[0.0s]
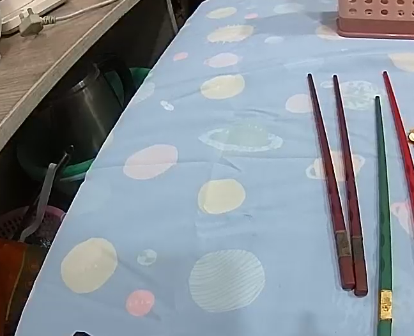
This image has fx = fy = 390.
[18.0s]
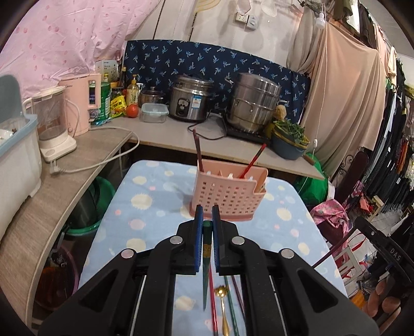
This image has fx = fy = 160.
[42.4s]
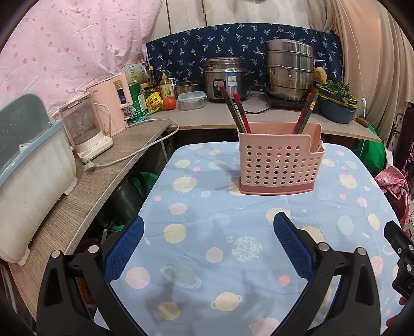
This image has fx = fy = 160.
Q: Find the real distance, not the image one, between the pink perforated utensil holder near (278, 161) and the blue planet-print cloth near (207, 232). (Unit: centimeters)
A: 19.2
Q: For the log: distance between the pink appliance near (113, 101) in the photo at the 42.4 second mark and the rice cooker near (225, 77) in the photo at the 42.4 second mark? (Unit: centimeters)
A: 55.2
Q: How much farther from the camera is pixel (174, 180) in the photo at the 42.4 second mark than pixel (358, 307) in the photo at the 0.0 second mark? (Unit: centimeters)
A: 21.8
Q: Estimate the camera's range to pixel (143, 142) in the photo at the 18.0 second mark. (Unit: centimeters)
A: 62.1
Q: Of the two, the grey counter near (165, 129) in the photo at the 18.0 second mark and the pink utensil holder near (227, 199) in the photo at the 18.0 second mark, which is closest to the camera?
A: pink utensil holder
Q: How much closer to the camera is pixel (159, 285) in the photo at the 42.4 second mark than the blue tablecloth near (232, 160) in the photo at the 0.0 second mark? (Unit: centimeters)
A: 11.6
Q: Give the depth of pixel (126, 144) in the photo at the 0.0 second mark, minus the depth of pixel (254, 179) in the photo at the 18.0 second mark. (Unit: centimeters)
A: -6.0
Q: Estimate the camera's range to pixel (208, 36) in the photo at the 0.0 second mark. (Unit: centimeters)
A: 51.6
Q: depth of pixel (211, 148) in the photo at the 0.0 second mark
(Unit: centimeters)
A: 33.2
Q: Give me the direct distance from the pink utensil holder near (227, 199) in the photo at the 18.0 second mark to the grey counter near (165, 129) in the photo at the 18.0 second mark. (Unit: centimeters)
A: 52.5
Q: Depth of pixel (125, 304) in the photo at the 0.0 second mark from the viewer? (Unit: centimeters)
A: 24.0
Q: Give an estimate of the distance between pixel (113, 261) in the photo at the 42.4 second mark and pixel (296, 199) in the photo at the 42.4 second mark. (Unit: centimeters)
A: 34.5
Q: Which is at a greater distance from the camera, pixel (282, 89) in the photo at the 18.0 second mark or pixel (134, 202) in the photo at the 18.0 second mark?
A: pixel (282, 89) in the photo at the 18.0 second mark
